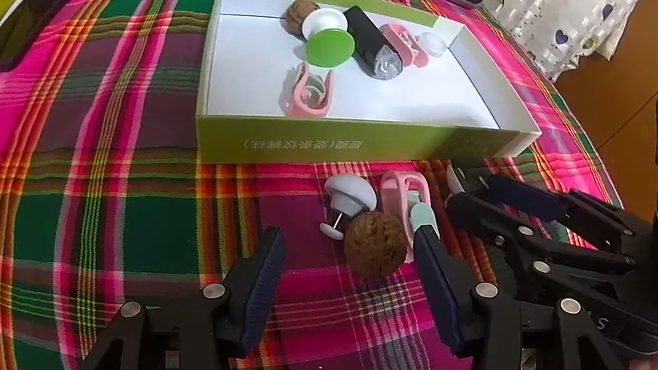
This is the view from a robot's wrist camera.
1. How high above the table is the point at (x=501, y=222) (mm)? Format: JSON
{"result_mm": 37}
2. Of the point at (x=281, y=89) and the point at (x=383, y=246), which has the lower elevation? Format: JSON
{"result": "point at (x=281, y=89)"}
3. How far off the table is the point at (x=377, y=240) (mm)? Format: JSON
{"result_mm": 20}
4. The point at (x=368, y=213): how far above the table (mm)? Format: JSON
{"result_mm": 17}
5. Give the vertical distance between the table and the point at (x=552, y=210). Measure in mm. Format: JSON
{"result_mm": 36}
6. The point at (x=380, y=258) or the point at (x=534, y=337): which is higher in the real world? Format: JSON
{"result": "point at (x=534, y=337)"}
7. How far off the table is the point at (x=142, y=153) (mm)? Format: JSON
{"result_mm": 0}
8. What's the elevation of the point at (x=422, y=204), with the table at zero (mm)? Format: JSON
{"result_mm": 21}
